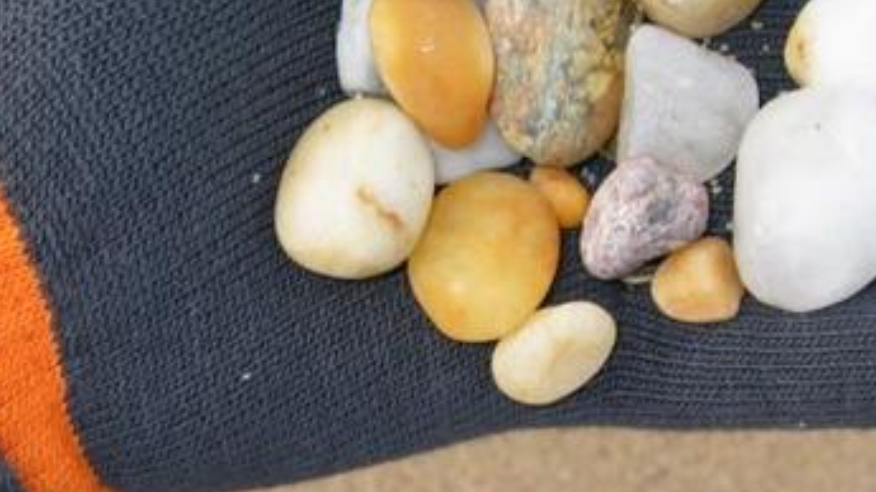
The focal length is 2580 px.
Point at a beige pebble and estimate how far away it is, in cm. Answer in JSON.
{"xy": [354, 191], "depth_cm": 39.4}
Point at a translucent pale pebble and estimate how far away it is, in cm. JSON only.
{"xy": [821, 196], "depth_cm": 39.1}
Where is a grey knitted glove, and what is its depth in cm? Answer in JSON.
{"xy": [227, 64], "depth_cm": 40.8}
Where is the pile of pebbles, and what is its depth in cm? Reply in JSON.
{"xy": [618, 97], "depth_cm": 40.9}
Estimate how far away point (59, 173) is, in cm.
39.5
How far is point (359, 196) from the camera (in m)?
0.395
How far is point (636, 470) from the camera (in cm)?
49.8
